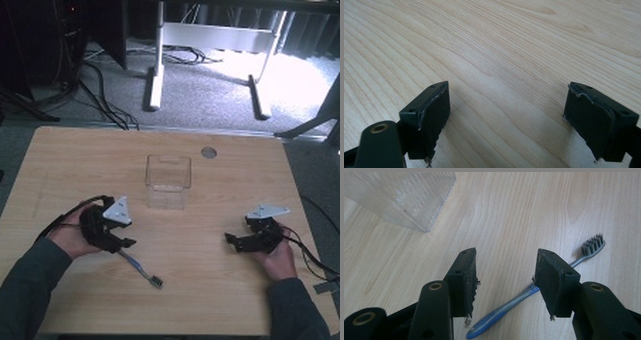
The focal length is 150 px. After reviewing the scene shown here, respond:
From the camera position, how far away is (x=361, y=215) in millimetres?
229

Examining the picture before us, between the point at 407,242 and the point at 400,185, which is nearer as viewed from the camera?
the point at 400,185

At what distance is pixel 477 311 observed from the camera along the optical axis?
16.9cm

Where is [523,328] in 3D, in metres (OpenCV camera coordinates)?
(0.033, 0.076, 0.160)

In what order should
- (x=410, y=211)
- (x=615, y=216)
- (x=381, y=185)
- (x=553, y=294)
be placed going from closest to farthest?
(x=553, y=294) → (x=381, y=185) → (x=410, y=211) → (x=615, y=216)

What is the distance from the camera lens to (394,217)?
184mm

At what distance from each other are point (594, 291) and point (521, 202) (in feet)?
0.55

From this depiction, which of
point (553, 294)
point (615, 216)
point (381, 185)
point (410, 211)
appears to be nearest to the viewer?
point (553, 294)

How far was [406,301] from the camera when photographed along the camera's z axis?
0.18 m

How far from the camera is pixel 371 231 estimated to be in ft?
0.71

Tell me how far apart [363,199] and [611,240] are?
0.28m

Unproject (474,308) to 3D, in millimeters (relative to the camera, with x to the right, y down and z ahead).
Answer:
(-20, 58, 171)

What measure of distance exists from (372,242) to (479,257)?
6.14 inches

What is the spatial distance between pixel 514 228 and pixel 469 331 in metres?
0.13

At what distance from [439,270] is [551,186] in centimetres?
18.9

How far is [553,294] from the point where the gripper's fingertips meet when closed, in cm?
4.2

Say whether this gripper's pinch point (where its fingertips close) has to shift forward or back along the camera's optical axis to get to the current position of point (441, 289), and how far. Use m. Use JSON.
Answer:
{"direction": "back", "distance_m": 0.044}

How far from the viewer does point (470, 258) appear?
0.09 m

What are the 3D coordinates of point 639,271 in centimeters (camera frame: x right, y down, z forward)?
(16.2, 1.6, 16.7)

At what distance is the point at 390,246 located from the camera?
0.677 feet

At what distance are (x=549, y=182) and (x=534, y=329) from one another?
193 millimetres

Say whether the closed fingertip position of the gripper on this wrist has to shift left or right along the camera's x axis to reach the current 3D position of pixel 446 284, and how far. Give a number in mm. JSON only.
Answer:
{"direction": "left", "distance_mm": 32}

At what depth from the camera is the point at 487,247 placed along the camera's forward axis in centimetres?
19.2

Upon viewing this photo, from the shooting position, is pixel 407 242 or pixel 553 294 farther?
pixel 407 242

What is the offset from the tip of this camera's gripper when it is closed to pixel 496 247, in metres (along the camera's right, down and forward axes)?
(-0.004, -0.019, 0.077)

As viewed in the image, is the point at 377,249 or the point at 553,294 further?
the point at 377,249

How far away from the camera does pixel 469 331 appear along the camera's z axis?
15.8 cm
